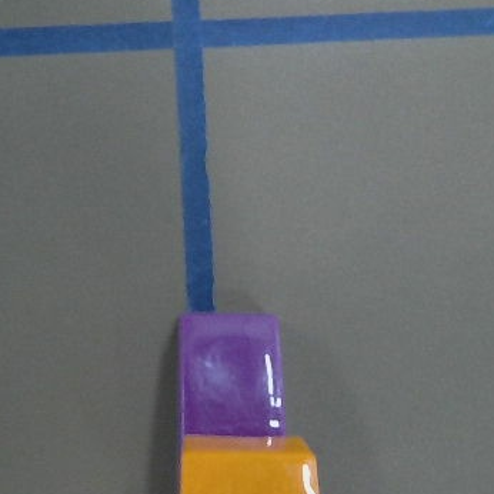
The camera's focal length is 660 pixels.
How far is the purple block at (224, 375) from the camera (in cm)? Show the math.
Actual size ≈ 3.0 cm
Edges: (179, 375), (281, 375)
Apparent size = 281 − 179 = 102 px
Distance = focal length × actual size / apparent size = 660 × 3.0 / 102 = 19.4 cm
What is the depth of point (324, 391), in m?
0.23
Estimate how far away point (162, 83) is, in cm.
23.0
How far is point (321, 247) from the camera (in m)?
0.23
